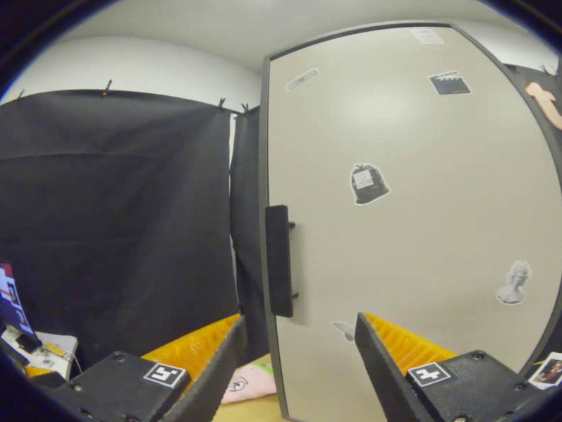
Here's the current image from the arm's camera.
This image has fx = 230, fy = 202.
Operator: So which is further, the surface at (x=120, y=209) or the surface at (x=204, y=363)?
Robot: surface at (x=120, y=209)
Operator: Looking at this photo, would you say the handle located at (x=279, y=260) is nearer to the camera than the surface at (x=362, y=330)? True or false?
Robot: false
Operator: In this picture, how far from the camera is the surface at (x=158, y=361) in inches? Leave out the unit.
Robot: 2.7
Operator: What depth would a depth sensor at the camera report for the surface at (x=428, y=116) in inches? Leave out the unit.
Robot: 7.4
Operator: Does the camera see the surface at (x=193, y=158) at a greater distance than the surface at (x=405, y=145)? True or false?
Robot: true
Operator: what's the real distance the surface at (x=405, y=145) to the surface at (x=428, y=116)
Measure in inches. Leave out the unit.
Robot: 2.0
